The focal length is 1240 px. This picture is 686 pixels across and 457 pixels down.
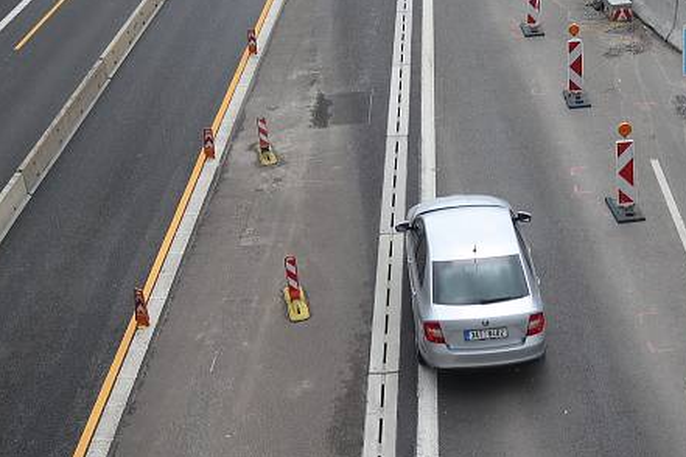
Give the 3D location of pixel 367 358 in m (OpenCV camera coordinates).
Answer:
(0.30, 1.56, 14.95)

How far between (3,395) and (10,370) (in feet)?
1.79

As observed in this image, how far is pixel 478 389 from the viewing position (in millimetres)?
14131

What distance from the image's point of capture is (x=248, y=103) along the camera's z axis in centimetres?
2334

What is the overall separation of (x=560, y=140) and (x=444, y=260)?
6.46 meters

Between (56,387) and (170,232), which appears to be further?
(170,232)

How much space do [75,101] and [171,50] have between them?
427 centimetres

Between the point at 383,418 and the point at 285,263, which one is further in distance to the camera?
the point at 285,263

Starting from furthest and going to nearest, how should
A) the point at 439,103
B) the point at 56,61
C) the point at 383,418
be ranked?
1. the point at 56,61
2. the point at 439,103
3. the point at 383,418

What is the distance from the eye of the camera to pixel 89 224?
1918 cm

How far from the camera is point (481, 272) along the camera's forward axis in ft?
46.9

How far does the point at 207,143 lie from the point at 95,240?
3.06 meters

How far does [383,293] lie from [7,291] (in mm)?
5310

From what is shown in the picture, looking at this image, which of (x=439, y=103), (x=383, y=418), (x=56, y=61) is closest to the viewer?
(x=383, y=418)

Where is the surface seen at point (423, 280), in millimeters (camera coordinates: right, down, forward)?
(951, 611, 14557)

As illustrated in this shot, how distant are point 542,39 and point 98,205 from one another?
10.1 m

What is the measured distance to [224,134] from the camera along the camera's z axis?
22.0m

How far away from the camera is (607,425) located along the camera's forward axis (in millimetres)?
13219

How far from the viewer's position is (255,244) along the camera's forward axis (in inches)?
709

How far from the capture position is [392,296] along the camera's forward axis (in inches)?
642

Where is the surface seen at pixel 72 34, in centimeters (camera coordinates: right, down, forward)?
(-608, -436, 2810)

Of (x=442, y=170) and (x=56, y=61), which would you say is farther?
(x=56, y=61)

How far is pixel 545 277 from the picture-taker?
638 inches
